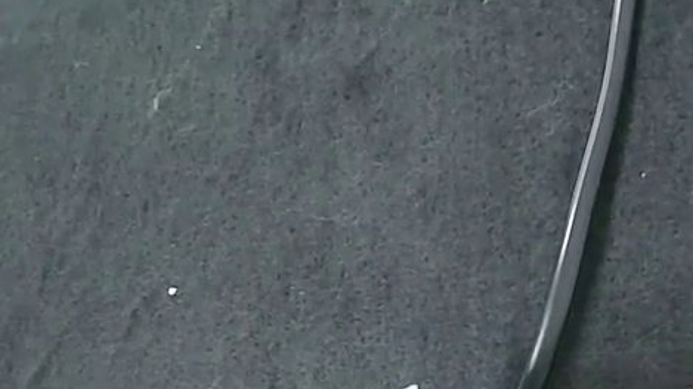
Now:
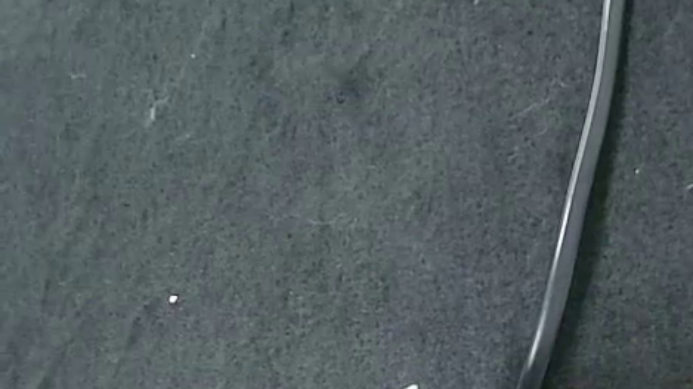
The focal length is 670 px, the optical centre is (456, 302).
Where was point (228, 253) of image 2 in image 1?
[229, 246]
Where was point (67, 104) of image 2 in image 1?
[69, 92]
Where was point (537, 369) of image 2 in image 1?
[538, 370]
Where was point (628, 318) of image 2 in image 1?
[631, 321]
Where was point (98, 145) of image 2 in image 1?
[99, 134]
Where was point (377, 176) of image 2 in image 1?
[382, 173]
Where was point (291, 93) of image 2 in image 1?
[297, 88]
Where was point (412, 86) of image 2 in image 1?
[420, 84]
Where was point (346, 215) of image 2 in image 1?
[350, 211]
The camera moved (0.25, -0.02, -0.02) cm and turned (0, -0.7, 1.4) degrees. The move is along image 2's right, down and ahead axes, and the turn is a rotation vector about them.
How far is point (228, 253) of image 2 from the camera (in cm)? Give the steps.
In image 1: (229, 246)
Lens distortion: small
Corrected for the turn = (229, 246) rotated by (0, 0.7, -1.4) degrees = (237, 252)
Disparity in x = 237 - 228 = 9 px, too small to triangulate
Depth by eye ≈ 16.8 cm
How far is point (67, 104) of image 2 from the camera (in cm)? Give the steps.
In image 1: (69, 92)
Lens distortion: small
Corrected for the turn = (69, 92) rotated by (0, 0.7, -1.4) degrees = (75, 103)
Disparity in x = 75 - 67 = 8 px, too small to triangulate
Depth by eye ≈ 19.2 cm
